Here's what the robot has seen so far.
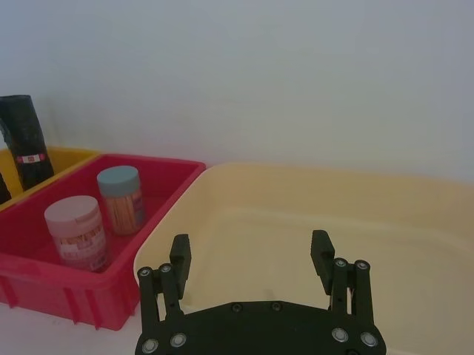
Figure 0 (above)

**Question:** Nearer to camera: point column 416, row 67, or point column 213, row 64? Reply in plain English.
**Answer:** Should be point column 416, row 67.

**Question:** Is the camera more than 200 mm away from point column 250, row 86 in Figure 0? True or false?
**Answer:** true

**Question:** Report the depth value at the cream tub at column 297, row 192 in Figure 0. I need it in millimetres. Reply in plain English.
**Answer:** Approximately 389 mm.

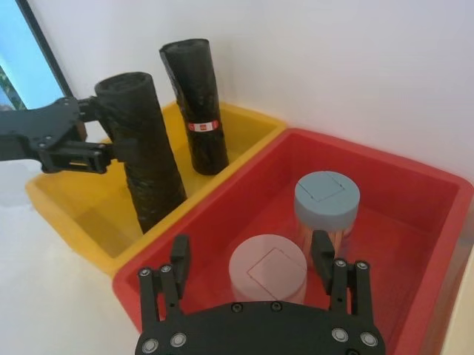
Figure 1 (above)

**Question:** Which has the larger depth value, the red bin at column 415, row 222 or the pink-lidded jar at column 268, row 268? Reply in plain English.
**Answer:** Farther: the red bin

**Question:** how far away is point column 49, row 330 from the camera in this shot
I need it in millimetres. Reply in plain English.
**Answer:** It's roughly 252 mm from the lens.

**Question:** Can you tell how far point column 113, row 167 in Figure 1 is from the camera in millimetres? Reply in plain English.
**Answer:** Roughly 358 mm.

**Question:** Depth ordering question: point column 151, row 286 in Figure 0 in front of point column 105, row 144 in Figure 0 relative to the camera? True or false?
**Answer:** true

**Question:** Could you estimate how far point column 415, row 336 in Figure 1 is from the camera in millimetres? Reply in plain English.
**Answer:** It's roughly 153 mm from the lens.

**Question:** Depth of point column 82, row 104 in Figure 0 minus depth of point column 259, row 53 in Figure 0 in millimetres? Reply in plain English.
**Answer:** 98 mm behind.

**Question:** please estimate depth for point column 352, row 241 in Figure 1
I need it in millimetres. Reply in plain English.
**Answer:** The depth is 275 mm.

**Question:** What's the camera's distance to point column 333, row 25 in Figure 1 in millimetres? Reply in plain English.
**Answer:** That's 250 mm.

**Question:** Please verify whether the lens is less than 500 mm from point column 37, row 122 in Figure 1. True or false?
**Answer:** true

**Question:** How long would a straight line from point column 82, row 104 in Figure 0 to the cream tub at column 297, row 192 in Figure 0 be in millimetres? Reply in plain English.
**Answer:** My estimate is 354 mm.

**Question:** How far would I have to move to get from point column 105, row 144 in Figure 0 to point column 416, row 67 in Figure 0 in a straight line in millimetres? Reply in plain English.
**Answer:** I get 444 mm.

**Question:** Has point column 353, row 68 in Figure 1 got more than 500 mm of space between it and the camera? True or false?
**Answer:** false

